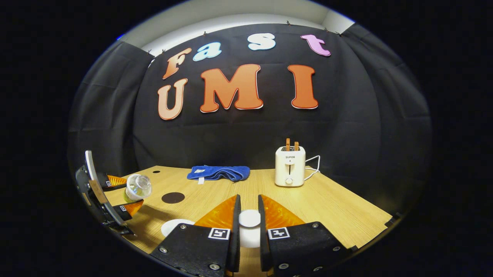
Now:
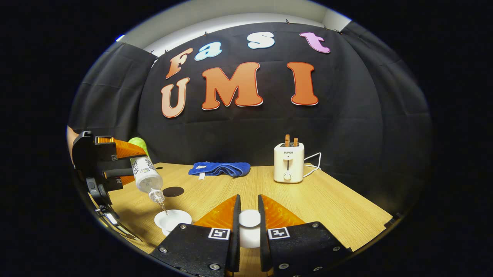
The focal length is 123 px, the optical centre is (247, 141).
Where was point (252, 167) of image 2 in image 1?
[252, 171]
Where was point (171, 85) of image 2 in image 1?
[169, 86]
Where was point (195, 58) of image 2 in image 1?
[194, 59]
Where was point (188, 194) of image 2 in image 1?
[189, 201]
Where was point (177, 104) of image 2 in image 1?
[174, 105]
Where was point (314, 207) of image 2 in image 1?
[317, 210]
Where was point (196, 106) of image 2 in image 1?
[194, 108]
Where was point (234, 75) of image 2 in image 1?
[234, 77]
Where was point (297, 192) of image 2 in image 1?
[299, 195]
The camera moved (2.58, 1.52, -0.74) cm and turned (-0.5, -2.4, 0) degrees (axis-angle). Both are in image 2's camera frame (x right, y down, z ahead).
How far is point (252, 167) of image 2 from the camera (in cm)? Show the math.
In image 1: (252, 171)
Lens distortion: small
Without the rotation = (252, 171) rotated by (0.5, 2.4, 0) degrees = (257, 170)
Parallax in x = 257 − 252 = 5 px, too small to triangulate
Estimated depth ≈ 72.7 cm
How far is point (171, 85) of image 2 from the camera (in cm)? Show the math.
In image 1: (169, 86)
Lens distortion: too large to triangulate
Estimated depth ≈ 74.3 cm
